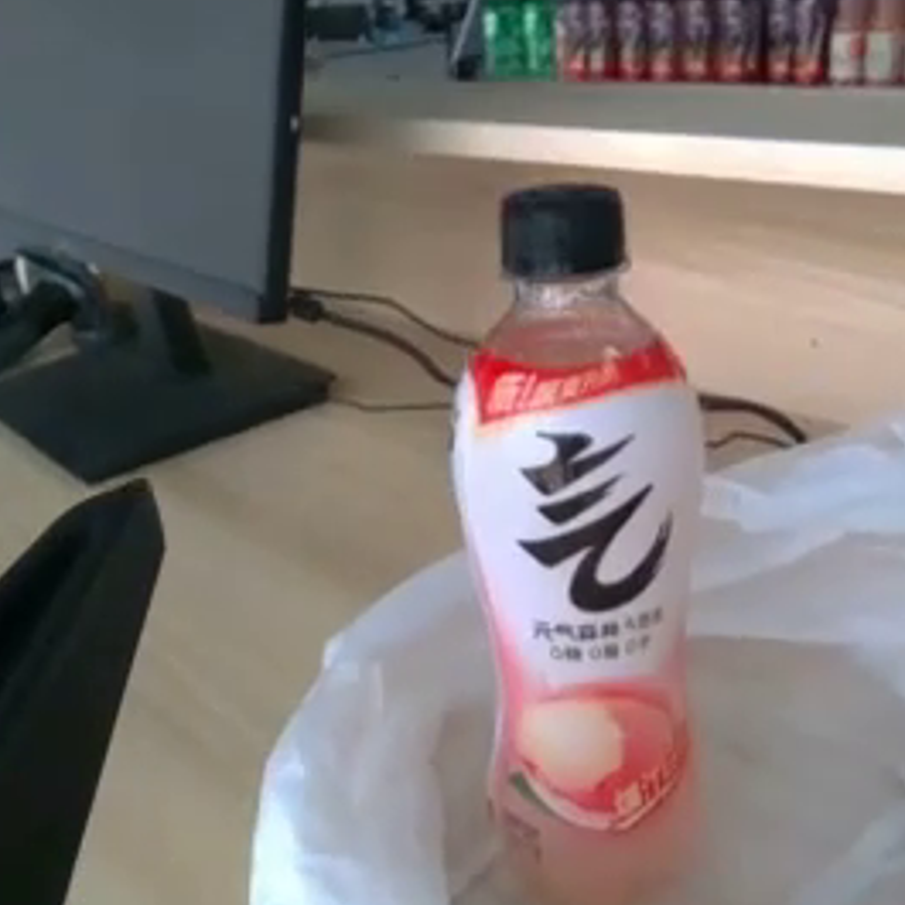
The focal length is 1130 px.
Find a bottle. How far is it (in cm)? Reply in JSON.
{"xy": [578, 425], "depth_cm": 26.0}
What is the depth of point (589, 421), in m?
0.260
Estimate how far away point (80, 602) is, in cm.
9.9
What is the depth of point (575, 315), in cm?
26.3
